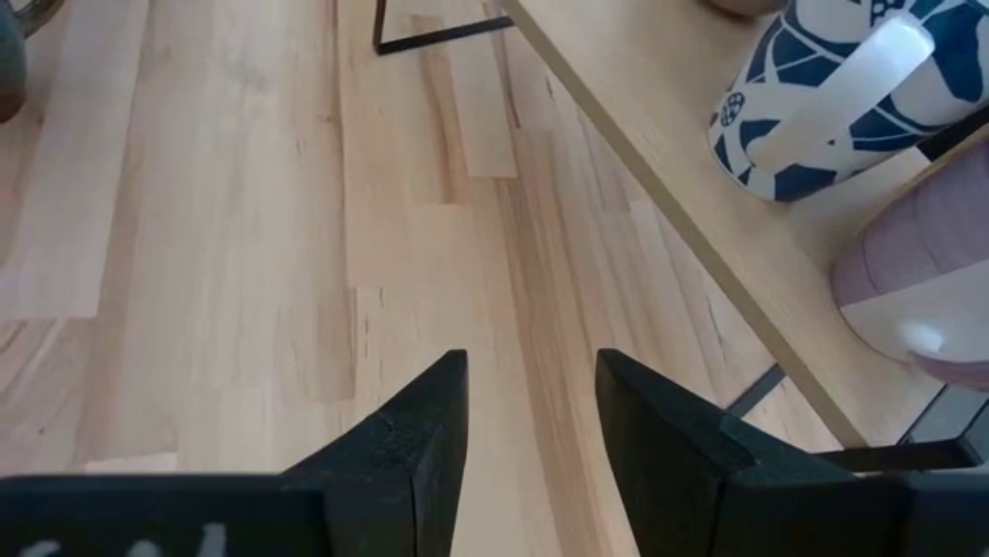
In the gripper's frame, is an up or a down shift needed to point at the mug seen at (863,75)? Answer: up
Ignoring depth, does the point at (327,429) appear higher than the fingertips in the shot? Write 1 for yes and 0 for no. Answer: 0
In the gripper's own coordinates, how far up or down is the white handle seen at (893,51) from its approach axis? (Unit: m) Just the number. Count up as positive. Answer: 0.069
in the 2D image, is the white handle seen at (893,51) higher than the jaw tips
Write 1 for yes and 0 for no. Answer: 1
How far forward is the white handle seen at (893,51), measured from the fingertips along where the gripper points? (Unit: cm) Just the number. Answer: 7.9
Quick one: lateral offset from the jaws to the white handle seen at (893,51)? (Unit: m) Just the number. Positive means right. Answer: 0.118
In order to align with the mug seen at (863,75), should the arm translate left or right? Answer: right
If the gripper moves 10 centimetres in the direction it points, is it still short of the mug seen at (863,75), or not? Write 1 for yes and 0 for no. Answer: 0
